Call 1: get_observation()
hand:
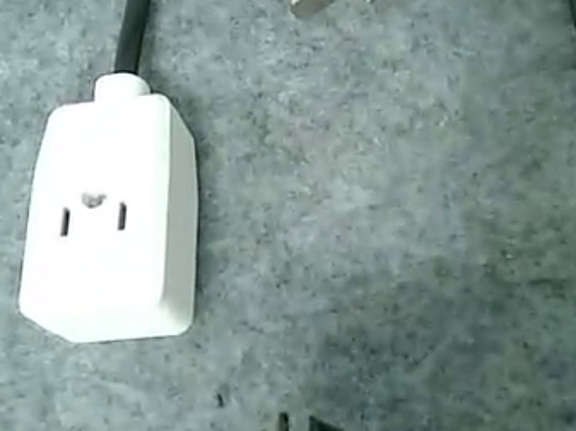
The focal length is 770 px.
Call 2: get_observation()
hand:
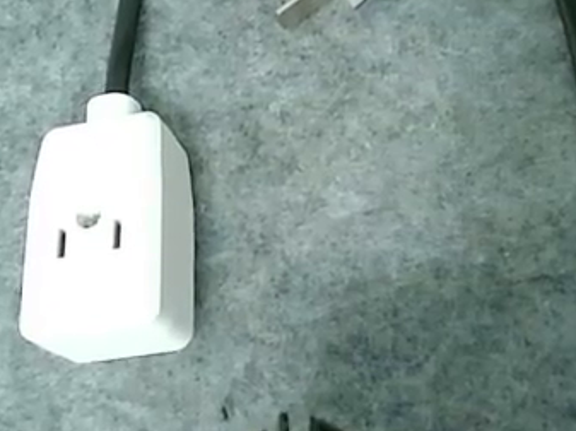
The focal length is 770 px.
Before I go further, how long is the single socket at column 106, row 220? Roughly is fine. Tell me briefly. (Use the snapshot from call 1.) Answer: Best guess, 58 mm.
